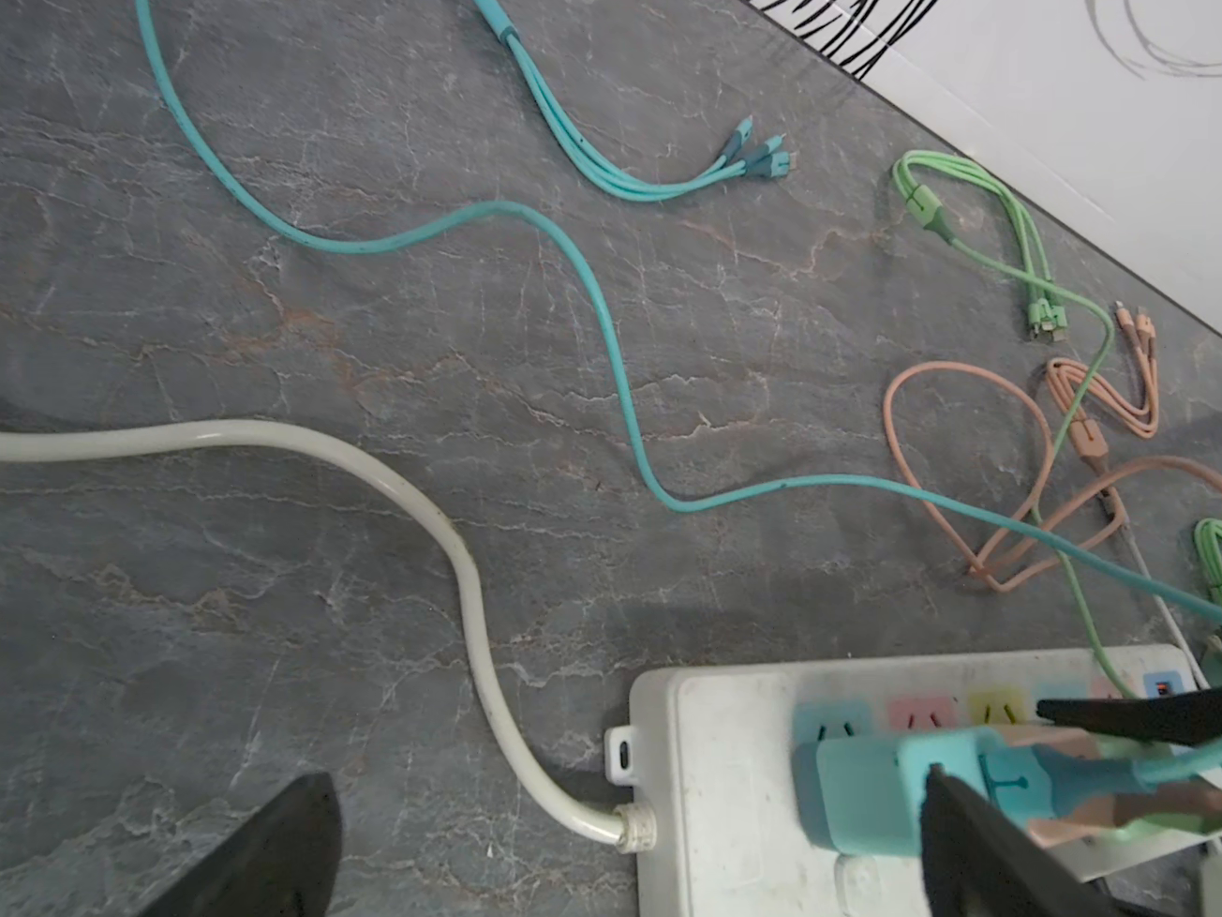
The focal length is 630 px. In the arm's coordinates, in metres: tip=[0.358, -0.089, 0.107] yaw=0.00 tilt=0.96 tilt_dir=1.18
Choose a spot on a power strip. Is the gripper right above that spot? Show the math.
Power strip: at (758, 909)
Going straight down, the gripper lands at: (462, 759)
Offset right in the picture ≈ 0.076 m
Offset up in the picture ≈ -0.036 m
Picture right, in the arm's axes = (cos(yaw), sin(yaw)) = (cos(0.00), sin(0.00)) = (1.000, 0.000)
Picture up, in the arm's axes = (-sin(yaw), cos(yaw)) = (0.000, 1.000)
Move = offset right × picture right + offset up × picture up = 0.076 × (1.000, 0.000) + (-0.036) × (0.000, 1.000) = (0.076, -0.036) m
Goal = tip + move = (0.358, -0.089) + (0.076, -0.036) = (0.434, -0.125) m
Distance to move = √(0.076² + (-0.036)²) = 0.084 m
Lined up (within 0.02 m)? 0.084 ≥ 0.02, so no
